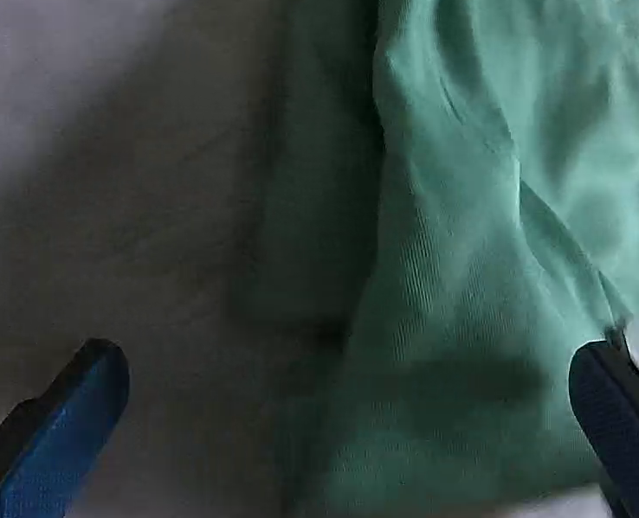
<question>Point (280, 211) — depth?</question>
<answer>I'd estimate 14.7 cm.</answer>
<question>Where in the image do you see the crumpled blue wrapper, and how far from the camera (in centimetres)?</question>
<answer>I don't see the crumpled blue wrapper anywhere in the frame.</answer>
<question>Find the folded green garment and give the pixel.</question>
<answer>(482, 154)</answer>
